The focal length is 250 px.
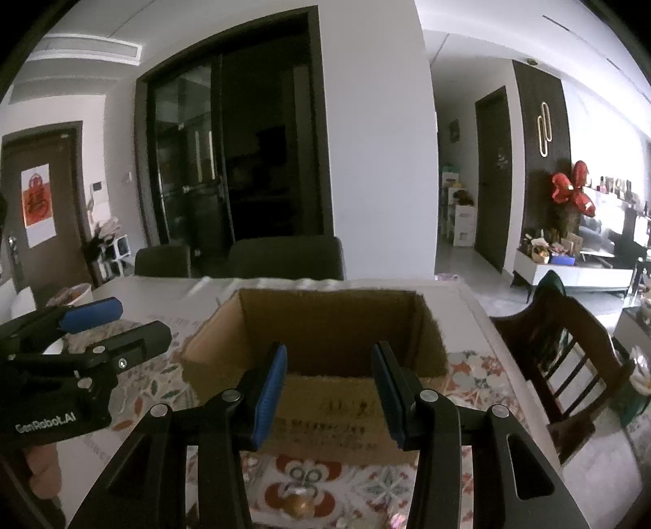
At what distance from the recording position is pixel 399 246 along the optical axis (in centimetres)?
140.4

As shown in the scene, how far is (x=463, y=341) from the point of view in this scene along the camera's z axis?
1.332 feet

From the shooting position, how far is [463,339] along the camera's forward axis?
0.413 meters

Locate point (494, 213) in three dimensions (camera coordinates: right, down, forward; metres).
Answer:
(1.981, -0.805, 2.455)

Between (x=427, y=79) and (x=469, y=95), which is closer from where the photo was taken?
(x=427, y=79)

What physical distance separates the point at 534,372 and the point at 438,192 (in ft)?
3.579

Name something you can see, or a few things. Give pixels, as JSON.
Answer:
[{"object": "small round gold-wrapped snack", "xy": [299, 505]}, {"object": "wooden chair", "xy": [570, 358]}]

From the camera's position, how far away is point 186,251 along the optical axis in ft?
2.662

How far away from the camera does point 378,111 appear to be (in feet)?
3.618

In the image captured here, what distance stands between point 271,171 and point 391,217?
82.7cm

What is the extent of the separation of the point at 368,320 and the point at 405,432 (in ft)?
0.790

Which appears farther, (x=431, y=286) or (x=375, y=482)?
(x=431, y=286)

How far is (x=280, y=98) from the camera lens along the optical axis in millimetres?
1293

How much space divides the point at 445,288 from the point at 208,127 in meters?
1.739

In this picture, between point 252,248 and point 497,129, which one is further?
point 497,129

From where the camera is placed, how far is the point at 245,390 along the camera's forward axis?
83mm

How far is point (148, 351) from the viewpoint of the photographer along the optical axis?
0.103 meters

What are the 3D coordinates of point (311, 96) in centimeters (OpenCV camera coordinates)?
(-10.5, -109.4, 120.2)
